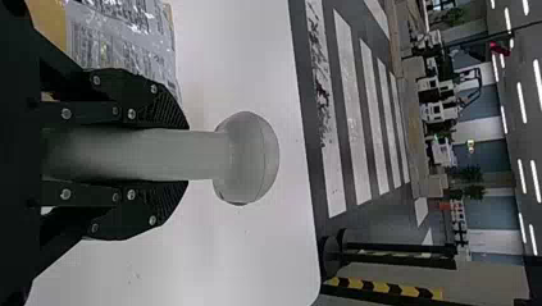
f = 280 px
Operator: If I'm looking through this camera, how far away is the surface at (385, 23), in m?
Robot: 5.72
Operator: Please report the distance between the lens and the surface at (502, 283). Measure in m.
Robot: 1.91
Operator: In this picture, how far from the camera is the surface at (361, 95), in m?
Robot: 3.67
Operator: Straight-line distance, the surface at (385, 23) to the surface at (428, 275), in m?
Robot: 5.25
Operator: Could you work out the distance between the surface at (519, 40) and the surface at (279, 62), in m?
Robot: 9.85
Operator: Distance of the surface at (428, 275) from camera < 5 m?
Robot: Yep
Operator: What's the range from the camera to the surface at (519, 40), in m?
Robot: 7.28
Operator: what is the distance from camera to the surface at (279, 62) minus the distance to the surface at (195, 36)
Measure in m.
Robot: 0.18
